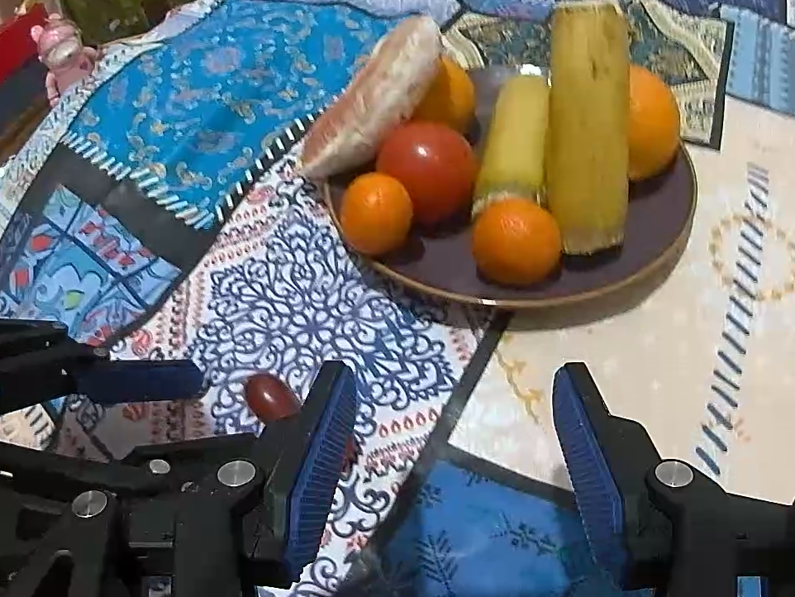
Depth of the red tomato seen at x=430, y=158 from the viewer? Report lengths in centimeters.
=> 22.7 centimeters.
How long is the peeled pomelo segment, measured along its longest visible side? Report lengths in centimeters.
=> 10.0 centimeters.
